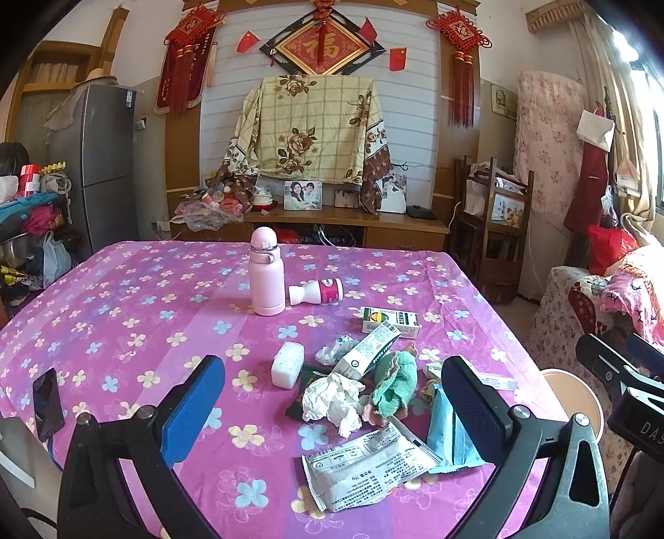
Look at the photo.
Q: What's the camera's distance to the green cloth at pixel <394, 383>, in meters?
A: Roughly 0.309 meters from the viewpoint.
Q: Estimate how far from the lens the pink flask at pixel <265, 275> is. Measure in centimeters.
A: 45.0 centimeters, roughly.
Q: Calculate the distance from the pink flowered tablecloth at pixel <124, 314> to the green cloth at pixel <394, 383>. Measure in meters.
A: approx 0.575 meters
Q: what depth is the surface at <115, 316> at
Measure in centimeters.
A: The depth is 42.8 centimeters.
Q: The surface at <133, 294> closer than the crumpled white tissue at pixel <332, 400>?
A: no
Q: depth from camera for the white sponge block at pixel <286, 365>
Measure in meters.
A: Its depth is about 0.326 meters.
